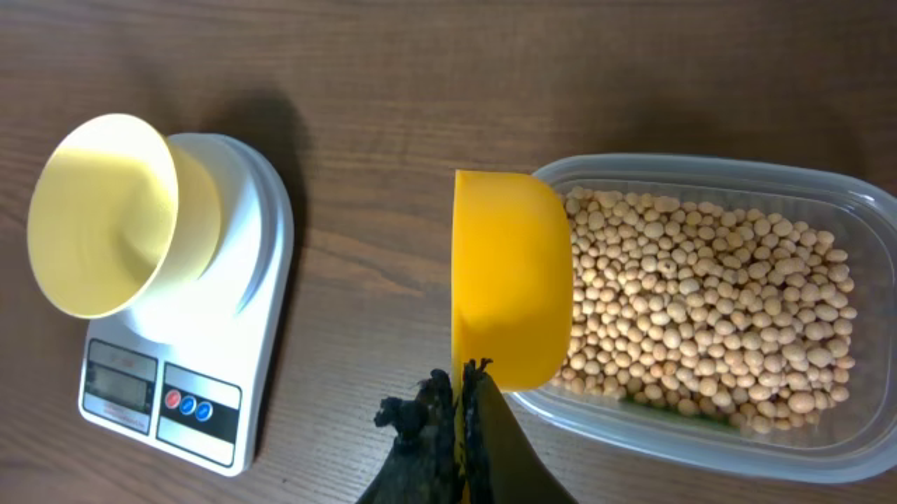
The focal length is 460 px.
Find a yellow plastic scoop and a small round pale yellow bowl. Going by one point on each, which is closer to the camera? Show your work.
Yellow plastic scoop: pixel (512, 256), depth ≈ 11.9 cm
Small round pale yellow bowl: pixel (126, 207), depth ≈ 30.8 cm
Depths: 11.9 < 30.8
Closer to the camera: yellow plastic scoop
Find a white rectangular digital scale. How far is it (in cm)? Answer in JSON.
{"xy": [178, 350], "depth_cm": 30.7}
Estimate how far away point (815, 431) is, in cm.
17.7
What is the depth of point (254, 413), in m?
0.293
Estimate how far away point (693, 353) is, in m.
0.190
